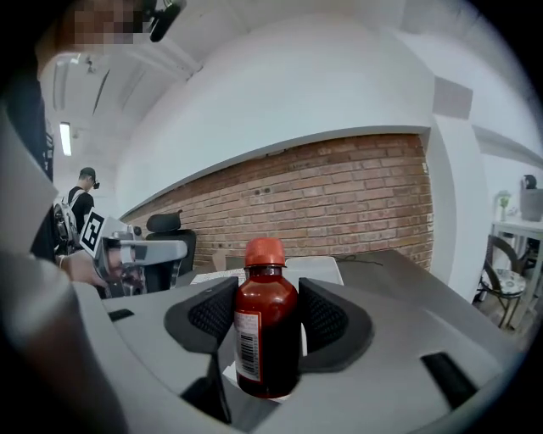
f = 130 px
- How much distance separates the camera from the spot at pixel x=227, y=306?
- 7.4 cm.
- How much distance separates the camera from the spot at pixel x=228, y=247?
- 97.9 cm.
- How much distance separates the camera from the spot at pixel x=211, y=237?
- 104.1 cm.
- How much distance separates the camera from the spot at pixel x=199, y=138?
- 85.7 cm.
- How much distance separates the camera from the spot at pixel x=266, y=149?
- 71.7 cm.
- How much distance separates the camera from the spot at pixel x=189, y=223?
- 114.3 cm.
